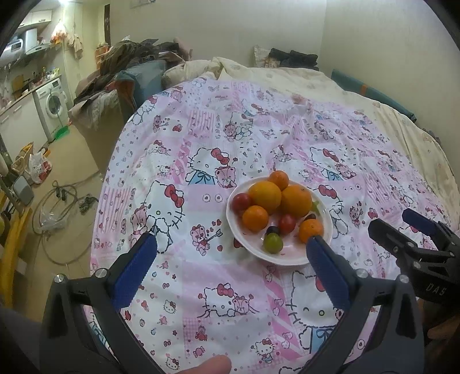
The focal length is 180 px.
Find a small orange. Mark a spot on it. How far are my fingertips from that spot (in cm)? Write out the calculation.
Where the fingertips would meet: pixel (230, 231), depth ≈ 13.1 cm
Small orange: pixel (256, 216), depth ≈ 27.5 cm
Ahead = object depth − fingertip depth = 27.5 − 13.1 = 14.4 cm
Right of the fingertips ≈ 4.0 cm
Down from the fingertips ≈ 1.5 cm
Distance = √(ahead² + right² + down²) = √(14.4² + 4.0² + 1.5²) = 15.0 cm
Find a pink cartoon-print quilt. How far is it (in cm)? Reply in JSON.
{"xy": [206, 299], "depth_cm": 19.6}
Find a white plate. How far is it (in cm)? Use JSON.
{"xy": [293, 255], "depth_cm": 25.6}
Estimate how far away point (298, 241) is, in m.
0.282
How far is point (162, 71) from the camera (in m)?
0.637
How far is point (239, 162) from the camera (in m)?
0.398
